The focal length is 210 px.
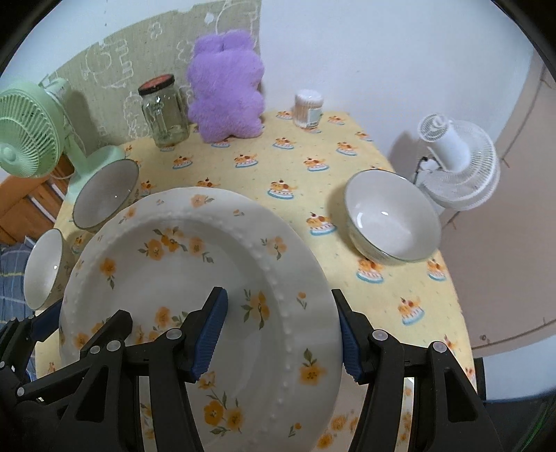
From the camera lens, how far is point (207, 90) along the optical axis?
28.9 cm

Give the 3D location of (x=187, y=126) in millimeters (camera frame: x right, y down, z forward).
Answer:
(-183, -230, 369)

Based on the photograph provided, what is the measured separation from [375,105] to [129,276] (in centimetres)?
62.7

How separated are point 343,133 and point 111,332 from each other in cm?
47.3

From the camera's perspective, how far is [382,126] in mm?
517

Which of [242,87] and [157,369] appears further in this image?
[242,87]

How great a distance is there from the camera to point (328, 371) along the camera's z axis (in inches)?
3.03

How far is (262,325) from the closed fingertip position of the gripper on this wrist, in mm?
27

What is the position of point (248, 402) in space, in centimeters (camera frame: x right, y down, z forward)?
(-1.5, 8.6, 8.8)

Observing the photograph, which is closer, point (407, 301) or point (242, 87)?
point (407, 301)

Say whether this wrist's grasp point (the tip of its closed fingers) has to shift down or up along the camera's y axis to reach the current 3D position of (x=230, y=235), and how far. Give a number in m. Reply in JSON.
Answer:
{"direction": "up", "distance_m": 0.038}

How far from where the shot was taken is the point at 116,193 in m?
0.263

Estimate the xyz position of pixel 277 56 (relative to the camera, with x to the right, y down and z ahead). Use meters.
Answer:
(0.001, -0.373, 0.322)

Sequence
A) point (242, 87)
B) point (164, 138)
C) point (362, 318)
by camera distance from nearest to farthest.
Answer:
point (362, 318) < point (242, 87) < point (164, 138)

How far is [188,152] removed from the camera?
0.356m

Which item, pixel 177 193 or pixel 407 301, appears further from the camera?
pixel 407 301

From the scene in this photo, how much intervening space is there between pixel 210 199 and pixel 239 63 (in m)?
0.299

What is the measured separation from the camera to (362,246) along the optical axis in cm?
20.9

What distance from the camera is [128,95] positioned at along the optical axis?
30.1 centimetres

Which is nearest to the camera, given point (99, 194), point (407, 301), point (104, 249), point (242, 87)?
point (104, 249)

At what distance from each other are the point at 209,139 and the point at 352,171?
0.265 meters

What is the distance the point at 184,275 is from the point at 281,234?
2.88 inches

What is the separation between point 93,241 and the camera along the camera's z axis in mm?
128

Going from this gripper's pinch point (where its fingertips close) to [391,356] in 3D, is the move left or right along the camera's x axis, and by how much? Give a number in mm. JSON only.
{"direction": "right", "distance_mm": 39}

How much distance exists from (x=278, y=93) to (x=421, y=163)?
41.1 cm

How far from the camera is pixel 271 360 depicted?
3.59 inches

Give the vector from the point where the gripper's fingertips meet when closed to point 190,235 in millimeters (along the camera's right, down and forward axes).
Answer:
(-58, -38, 4)
